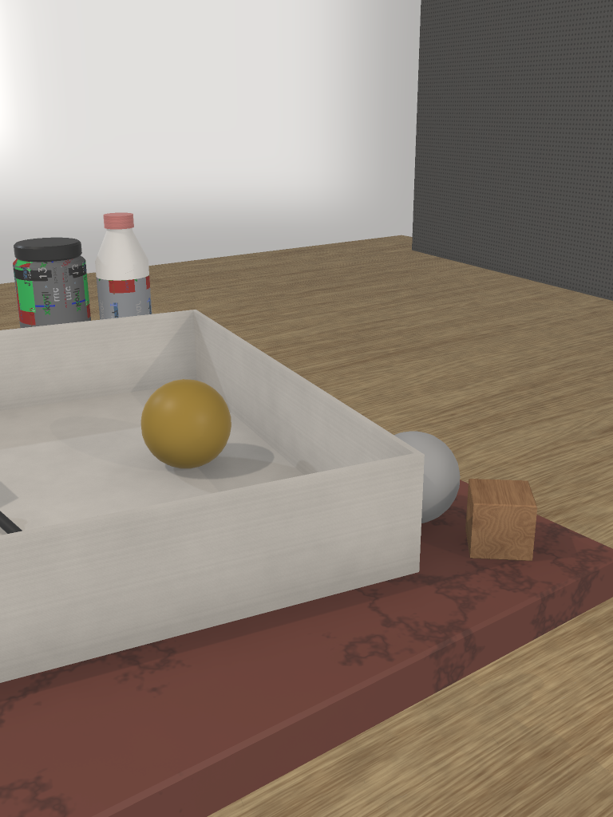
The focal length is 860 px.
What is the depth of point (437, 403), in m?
3.005
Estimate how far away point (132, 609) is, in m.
0.430
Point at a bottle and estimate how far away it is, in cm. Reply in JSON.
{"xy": [122, 270], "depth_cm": 86.7}
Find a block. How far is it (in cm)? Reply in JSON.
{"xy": [500, 519], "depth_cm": 50.9}
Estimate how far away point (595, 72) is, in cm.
439.4
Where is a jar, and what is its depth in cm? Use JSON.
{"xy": [50, 282], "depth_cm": 86.0}
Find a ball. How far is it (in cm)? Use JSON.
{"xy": [186, 424], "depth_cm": 60.6}
